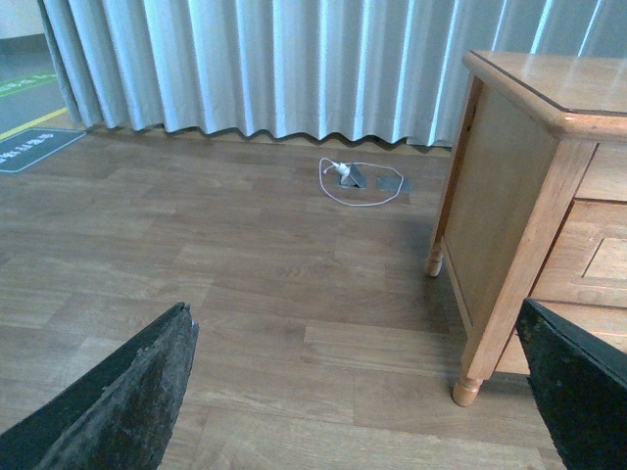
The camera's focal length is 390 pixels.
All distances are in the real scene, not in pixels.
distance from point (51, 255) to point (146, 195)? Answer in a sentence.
Point (146, 195) lies at a distance from point (51, 255) of about 36.3 centimeters.
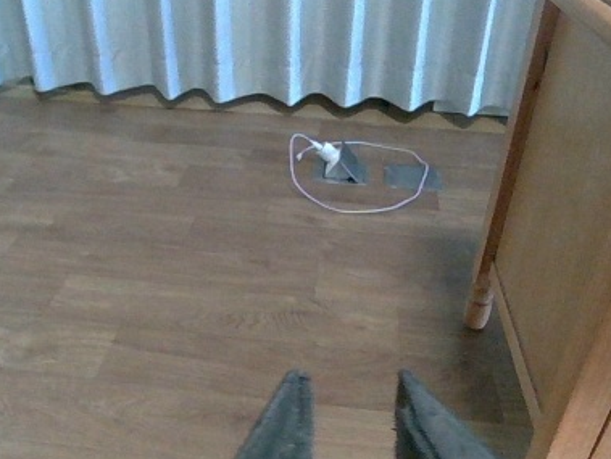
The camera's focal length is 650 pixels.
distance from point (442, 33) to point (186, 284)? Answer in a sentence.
Point (186, 284) lies at a distance from point (442, 33) of about 101.7 centimeters.
